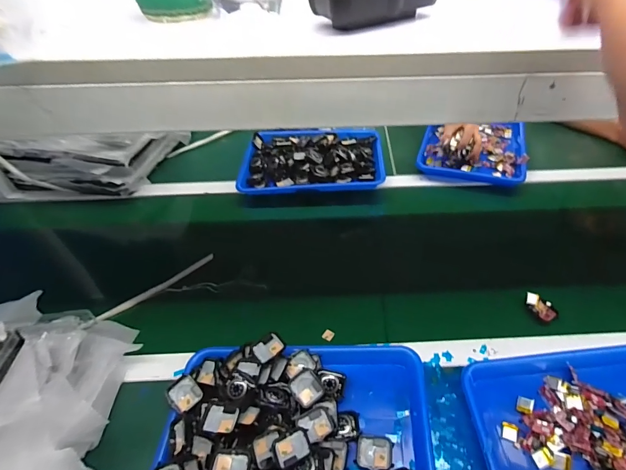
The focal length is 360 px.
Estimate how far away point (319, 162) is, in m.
0.84
